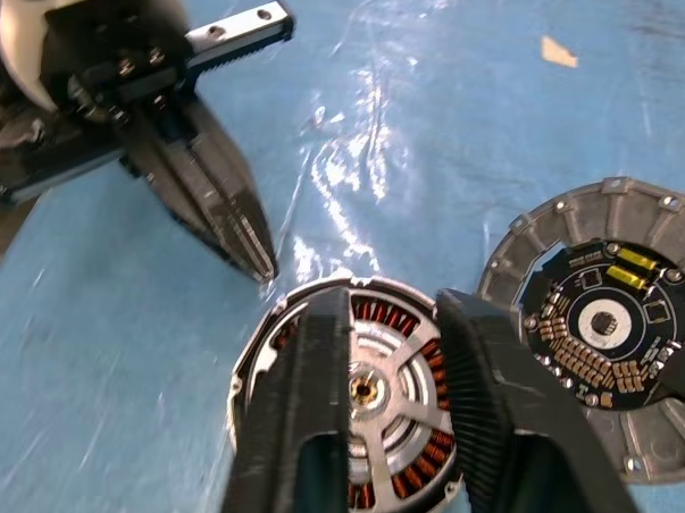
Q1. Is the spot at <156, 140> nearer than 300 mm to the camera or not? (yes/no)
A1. Yes.

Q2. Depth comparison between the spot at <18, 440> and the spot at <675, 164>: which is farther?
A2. Looks like the spot at <675, 164>.

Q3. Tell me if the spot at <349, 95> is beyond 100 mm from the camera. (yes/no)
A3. Yes.

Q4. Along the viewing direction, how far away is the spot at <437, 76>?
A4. Somewhere near 302 mm.

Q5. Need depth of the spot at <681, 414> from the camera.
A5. I'd say 120 mm.

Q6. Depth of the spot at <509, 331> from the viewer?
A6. Looks like 79 mm.

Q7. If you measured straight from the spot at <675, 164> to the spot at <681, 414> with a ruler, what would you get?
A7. They're about 215 mm apart.

